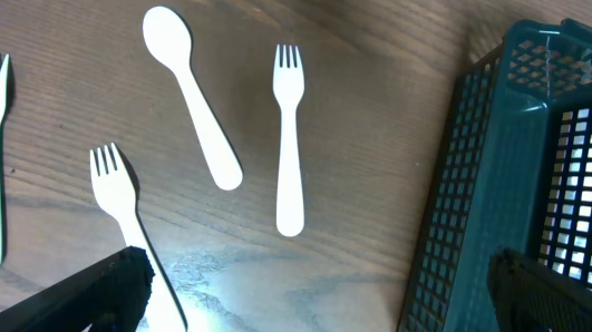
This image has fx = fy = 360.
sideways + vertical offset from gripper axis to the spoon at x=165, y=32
Aligning the claw with the spoon at x=165, y=32 in the end effector's frame takes 12.3 centimeters to the left and 2.2 centimeters up.
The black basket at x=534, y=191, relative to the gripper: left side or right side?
Looks like right.
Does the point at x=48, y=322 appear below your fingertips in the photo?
Yep.
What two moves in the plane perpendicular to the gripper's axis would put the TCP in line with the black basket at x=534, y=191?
It's 20.5 centimeters to the right and 11.9 centimeters down in the gripper's frame.
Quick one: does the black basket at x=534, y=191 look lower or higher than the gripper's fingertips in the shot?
The black basket at x=534, y=191 is higher in the shot.
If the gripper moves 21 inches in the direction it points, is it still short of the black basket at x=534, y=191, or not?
nope
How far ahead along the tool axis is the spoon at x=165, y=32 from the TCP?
Approximately 23.1 centimeters.
